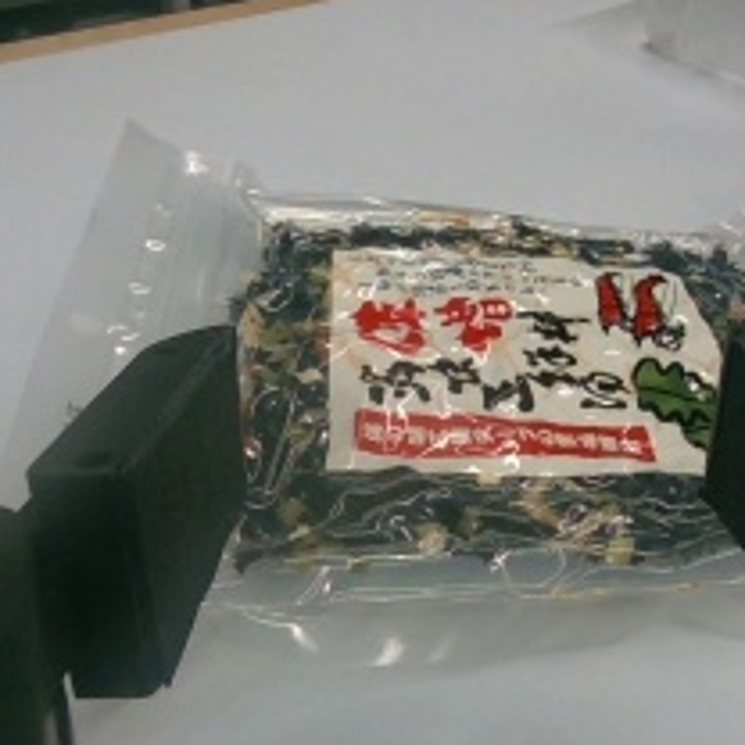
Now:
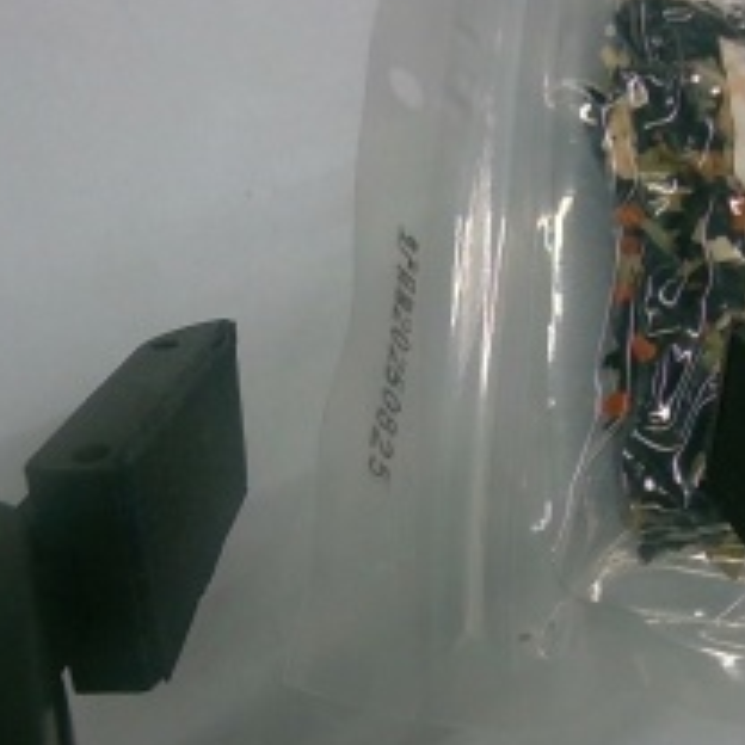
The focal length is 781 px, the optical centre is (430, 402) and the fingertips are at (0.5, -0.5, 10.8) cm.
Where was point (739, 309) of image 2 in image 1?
[317, 409]
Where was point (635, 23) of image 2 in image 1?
[271, 252]
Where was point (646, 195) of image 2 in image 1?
[263, 354]
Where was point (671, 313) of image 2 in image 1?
[269, 421]
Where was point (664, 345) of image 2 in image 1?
[263, 441]
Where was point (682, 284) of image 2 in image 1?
[279, 402]
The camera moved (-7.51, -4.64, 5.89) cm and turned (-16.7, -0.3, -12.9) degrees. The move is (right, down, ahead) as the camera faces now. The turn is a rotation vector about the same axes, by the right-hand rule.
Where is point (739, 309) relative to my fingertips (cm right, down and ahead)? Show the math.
Same point in image 1: (317, 409)
Lens distortion: small
Without the rotation = (317, 409) rotated by (16.7, 0.3, 12.9) degrees = (344, 151)
Parallax in x = 344 - 739 = -395 px
Pixels from centre = 344 - 430 = -86 px
Depth = (focal length * move right - pixels from centre * move ahead) / parallax = (781 * (-7.51) - (-86) * 5.89) / (-395) = (-5865.31 - (-506.54)) / (-395) = -5358.77 / (-395) = 13.6 cm
Right of the camera = (x - centre x) * depth / focal length = (739 - 430) * 13.6 / 781 = 5.4 cm
Down from the camera = (y - centre y) * depth / focal length = (309 - 402) * 13.6 / 781 = -1.6 cm
From the fingertips = (right, down, depth) - fingertips = (5.4, -1.6, 13.6) - (0.5, -0.5, 10.8) = (4.9, -1.1, 2.8) cm
Between the fingers? no
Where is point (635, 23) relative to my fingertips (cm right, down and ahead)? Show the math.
Same point in image 1: (271, 252)
Lens distortion: small
Without the rotation = (271, 252) rotated by (16.7, 0.3, 12.9) degrees = (327, -40)
Parallax in x = 327 - 635 = -308 px
Pixels from centre = 327 - 430 = -103 px
Depth = (focal length * move right - pixels from centre * move ahead) / parallax = (781 * (-7.51) - (-103) * 5.89) / (-308) = (-5865.31 - (-606.67)) / (-308) = -5258.64 / (-308) = 17.1 cm
Right of the camera = (x - centre x) * depth / focal length = (635 - 430) * 17.1 / 781 = 4.5 cm
Down from the camera = (y - centre y) * depth / focal length = (23 - 402) * 17.1 / 781 = -8.3 cm
From the fingertips = (right, down, depth) - fingertips = (4.5, -8.3, 17.1) - (0.5, -0.5, 10.8) = (4.0, -7.8, 6.3) cm
Between the fingers? no
